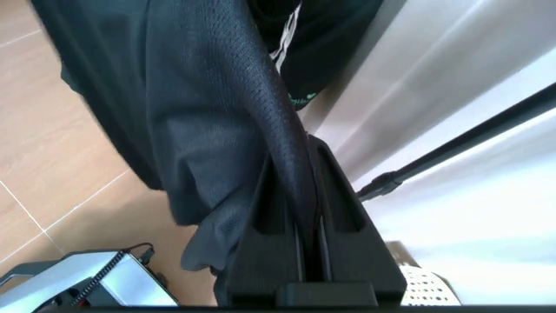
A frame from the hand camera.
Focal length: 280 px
[request] Compare the spot at pixel (454, 23) with the spot at pixel (520, 189): which one is closer to the camera?
[reply] the spot at pixel (454, 23)
[request] Compare the spot at pixel (545, 183) with the spot at pixel (115, 261): which one is closer to the camera?
[reply] the spot at pixel (545, 183)
[request] Compare the spot at pixel (15, 134) with the spot at pixel (387, 129): which one is closer to the camera?
[reply] the spot at pixel (387, 129)
[request] From where this photo was taken, how far away is the spot at pixel (309, 93), in millimetres?
[reply] 651mm
[request] How far off is the spot at pixel (387, 129) from the spot at pixel (520, 189), in millimetres?
[reply] 281mm
